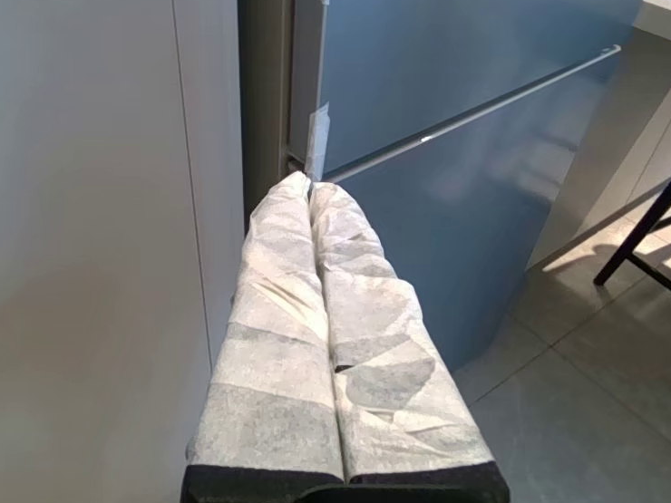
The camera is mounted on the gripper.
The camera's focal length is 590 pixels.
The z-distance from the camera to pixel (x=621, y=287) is 173.1 cm.
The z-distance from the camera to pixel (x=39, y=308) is 62.0 cm.
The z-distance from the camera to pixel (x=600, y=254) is 181.4 cm.
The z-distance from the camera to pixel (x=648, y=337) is 162.1 cm.
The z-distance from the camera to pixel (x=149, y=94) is 55.5 cm.
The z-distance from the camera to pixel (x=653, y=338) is 161.8 cm.
